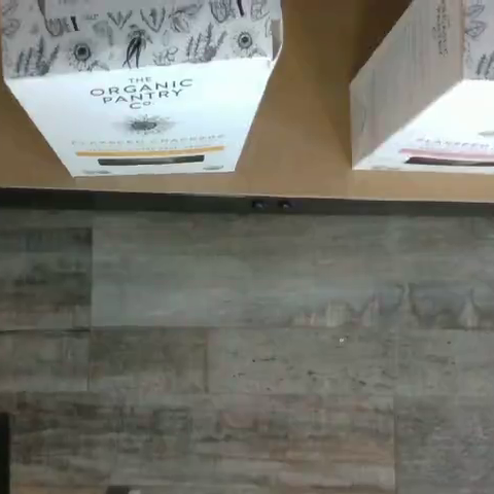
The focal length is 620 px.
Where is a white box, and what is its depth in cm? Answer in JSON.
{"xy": [144, 86], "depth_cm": 29.0}
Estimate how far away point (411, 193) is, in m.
0.457
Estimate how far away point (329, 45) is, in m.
0.465
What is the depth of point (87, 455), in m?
0.501
